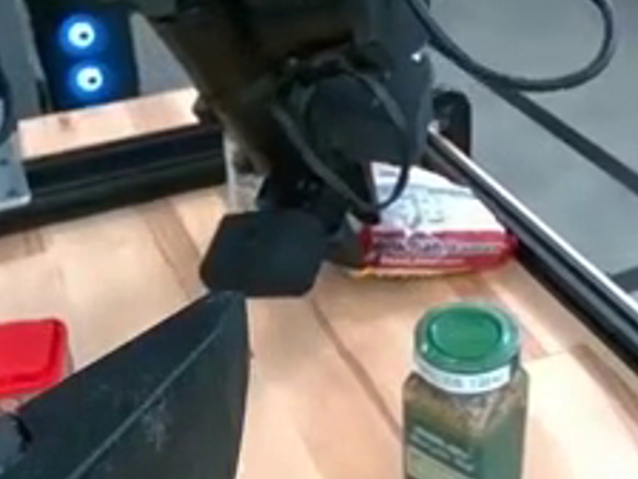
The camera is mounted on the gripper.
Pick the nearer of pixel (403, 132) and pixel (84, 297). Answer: pixel (403, 132)
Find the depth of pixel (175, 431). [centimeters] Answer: 8.6
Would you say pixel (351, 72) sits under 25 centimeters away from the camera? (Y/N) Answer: N
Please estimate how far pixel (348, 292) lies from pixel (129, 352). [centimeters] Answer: 50.4
